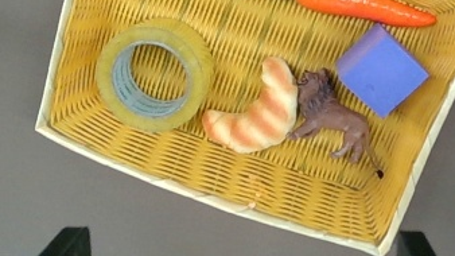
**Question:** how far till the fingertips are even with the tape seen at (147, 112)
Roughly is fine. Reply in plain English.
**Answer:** To be level with the tape seen at (147, 112), the gripper must still advance 15 in.

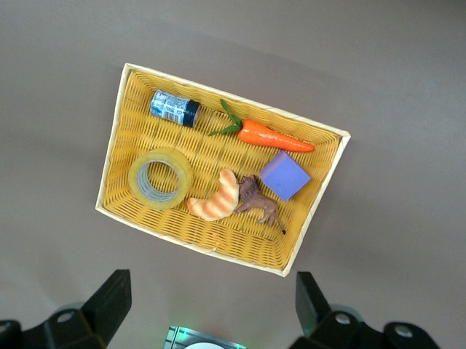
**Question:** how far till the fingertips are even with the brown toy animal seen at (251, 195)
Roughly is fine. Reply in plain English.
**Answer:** To be level with the brown toy animal seen at (251, 195), the gripper must still advance 15 in.

